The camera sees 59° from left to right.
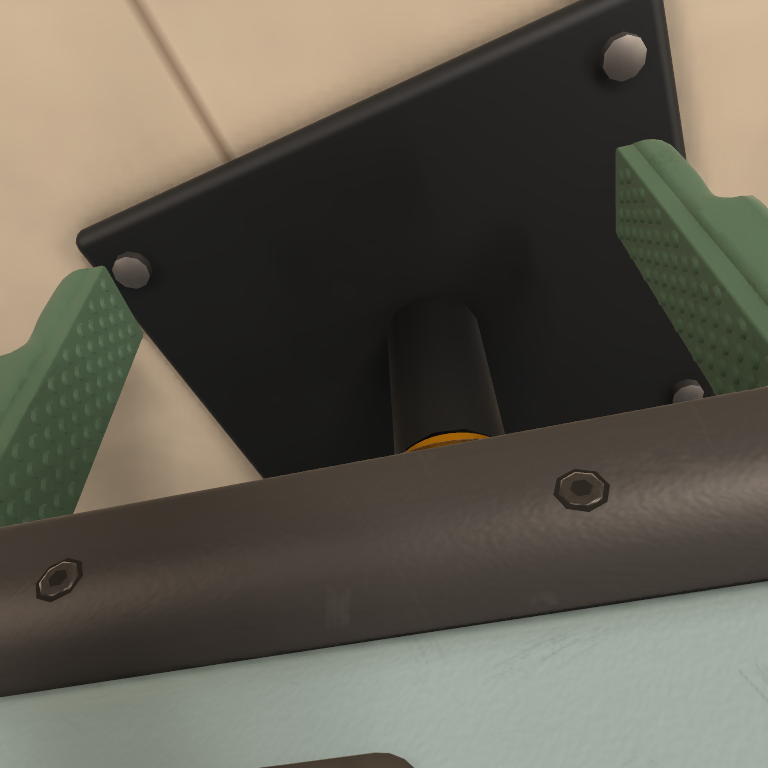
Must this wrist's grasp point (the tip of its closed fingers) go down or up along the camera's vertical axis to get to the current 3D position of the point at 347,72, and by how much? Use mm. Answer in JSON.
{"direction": "up", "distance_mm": 46}

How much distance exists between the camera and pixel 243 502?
68 mm

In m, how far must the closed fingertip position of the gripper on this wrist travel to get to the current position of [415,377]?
0.04

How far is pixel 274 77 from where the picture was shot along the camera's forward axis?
0.17 metres

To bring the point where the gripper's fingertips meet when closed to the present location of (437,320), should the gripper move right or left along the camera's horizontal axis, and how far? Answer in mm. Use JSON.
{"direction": "right", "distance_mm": 20}

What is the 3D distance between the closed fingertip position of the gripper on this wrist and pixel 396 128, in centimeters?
3.8

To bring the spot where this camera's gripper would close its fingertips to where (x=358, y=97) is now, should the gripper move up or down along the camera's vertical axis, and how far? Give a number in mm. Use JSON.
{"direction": "up", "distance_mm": 42}

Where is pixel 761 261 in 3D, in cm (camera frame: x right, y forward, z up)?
(5.5, 9.8, 1.8)

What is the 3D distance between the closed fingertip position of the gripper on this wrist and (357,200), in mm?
34

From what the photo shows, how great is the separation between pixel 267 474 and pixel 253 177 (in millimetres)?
110

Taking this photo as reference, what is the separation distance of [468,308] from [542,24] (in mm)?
76

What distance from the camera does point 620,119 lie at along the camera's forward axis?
0.17m

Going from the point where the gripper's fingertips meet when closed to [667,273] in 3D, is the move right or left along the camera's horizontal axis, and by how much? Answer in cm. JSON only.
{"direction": "right", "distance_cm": 5.6}

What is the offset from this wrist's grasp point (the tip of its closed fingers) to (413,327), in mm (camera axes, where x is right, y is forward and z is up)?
(14, 39, -14)

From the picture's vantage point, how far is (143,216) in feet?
0.59

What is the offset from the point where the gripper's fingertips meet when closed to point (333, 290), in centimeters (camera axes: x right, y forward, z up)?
(-0.9, 4.6, -0.3)

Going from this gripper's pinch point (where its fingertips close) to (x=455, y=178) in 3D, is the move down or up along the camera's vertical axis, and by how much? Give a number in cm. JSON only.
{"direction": "up", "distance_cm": 2.3}

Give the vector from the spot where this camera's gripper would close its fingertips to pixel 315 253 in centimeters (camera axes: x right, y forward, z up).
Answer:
(-1.4, 3.8, 0.6)

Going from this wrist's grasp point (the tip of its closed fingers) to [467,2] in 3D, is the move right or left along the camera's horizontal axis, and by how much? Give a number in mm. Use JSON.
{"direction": "right", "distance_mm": 25}

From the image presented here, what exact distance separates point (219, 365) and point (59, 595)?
15.0cm
